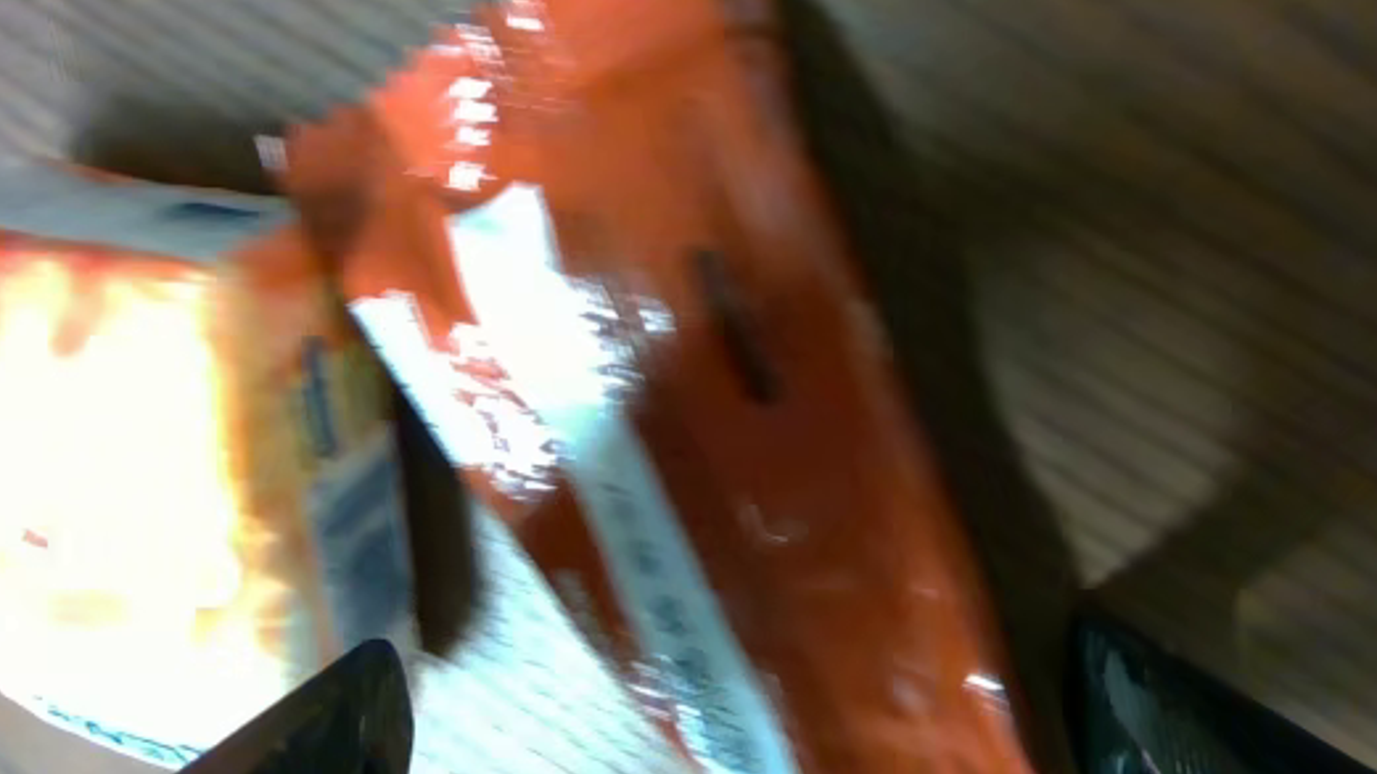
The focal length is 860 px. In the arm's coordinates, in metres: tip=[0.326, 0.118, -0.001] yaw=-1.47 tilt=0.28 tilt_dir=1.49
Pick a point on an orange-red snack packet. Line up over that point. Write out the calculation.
Orange-red snack packet: at (569, 217)
Going straight down, the gripper lands at: (714, 699)
Error right in the picture ≈ -0.013 m
Error up in the picture ≈ 0.054 m
Picture right, in the arm's axes = (cos(yaw), sin(yaw)) = (cos(-1.47), sin(-1.47)) = (0.101, -0.995)
Picture up, in the arm's axes = (-sin(yaw), cos(yaw)) = (0.995, 0.101)
Move = error right * picture right + error up * picture up = -0.013 * (0.101, -0.995) + 0.054 * (0.995, 0.101) = (0.052, 0.018) m
Goal = tip + move = (0.326, 0.118) + (0.052, 0.018) = (0.378, 0.136) m
Distance to move = sqrt(0.052^2 + 0.018^2) = 0.055 m
Lined up before the move (within 0.02 m)? 0.055 >= 0.02, so no
